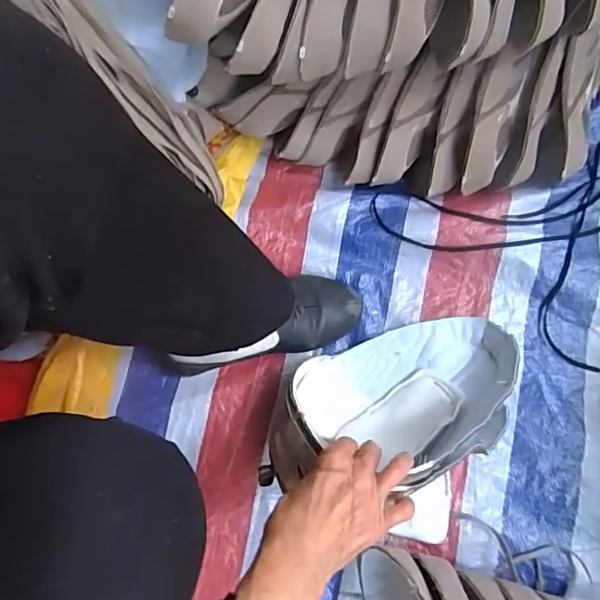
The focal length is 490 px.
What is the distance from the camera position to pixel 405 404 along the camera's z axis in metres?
0.554

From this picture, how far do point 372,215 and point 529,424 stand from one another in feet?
1.018

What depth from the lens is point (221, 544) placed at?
0.567m

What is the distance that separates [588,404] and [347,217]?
36.1 cm

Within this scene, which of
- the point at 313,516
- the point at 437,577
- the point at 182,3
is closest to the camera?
the point at 313,516

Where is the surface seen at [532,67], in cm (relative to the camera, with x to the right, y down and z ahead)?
(25.8, -25.8, 54.2)

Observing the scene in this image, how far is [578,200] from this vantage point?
616 millimetres

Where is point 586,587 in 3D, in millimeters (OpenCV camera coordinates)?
(308, 309, 524)

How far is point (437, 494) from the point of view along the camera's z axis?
1.781 ft

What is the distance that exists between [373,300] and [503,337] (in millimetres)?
157

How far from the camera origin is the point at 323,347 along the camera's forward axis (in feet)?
1.977

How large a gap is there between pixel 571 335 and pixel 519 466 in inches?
6.73

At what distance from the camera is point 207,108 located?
1.902 ft

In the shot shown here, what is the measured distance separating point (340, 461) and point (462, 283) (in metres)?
0.320

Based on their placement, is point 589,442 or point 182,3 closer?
point 182,3

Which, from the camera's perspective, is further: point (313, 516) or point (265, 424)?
point (265, 424)

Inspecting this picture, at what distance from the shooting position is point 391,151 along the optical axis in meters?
0.583

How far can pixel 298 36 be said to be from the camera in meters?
0.441

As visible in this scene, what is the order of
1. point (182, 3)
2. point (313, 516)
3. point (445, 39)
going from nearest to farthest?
point (313, 516) < point (182, 3) < point (445, 39)

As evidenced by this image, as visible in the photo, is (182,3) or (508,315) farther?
(508,315)

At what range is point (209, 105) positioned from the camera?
1.894 ft

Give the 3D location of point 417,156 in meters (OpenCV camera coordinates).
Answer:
(0.145, -0.177, 0.602)

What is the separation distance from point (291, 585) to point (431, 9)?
499 millimetres
